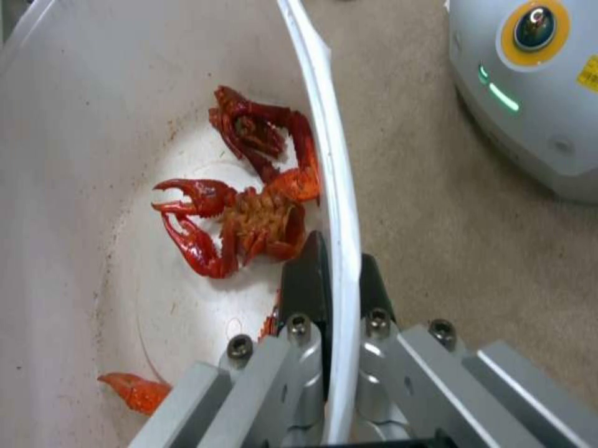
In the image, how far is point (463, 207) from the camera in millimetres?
675

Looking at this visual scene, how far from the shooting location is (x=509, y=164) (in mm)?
646

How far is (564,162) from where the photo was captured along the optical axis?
19.19 inches

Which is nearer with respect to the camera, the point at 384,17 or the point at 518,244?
the point at 518,244

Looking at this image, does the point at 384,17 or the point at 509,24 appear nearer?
the point at 509,24

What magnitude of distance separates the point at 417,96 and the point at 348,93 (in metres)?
0.18

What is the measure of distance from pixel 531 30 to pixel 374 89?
1.307ft

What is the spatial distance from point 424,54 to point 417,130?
0.16 metres

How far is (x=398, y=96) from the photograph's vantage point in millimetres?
782

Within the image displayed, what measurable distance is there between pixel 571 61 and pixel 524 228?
0.887 feet

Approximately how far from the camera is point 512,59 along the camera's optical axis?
0.46 metres

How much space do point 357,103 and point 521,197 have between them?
1.364 ft

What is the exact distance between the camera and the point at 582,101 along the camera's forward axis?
428 mm

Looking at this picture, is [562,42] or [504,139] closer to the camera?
[562,42]

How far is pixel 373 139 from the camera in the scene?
0.79 metres

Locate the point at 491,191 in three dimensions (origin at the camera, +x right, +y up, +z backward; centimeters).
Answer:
(41.3, 5.5, -65.5)

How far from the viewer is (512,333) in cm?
59.9

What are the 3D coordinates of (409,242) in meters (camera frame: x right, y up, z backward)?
(0.256, -0.031, -0.713)

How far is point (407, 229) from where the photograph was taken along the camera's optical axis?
719 millimetres

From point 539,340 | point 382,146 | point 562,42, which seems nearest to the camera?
point 562,42

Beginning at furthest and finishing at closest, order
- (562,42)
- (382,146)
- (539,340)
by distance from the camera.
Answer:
(382,146) → (539,340) → (562,42)

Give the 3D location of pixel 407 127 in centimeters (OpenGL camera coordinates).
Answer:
(26.9, 18.4, -76.0)

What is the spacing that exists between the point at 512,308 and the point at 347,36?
66.1 cm
